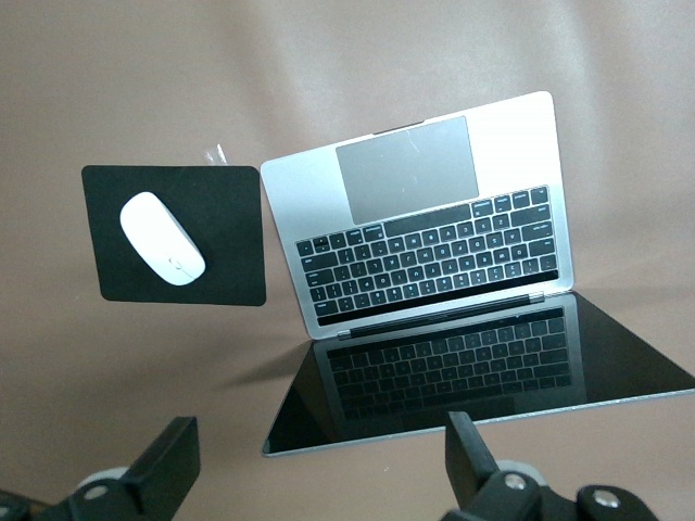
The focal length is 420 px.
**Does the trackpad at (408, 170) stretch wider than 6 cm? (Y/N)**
Y

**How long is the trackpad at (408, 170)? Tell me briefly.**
It comes to about 13.3 cm.

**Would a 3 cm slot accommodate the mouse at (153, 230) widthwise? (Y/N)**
N

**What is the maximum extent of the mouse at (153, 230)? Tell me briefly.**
It comes to about 11.2 cm.

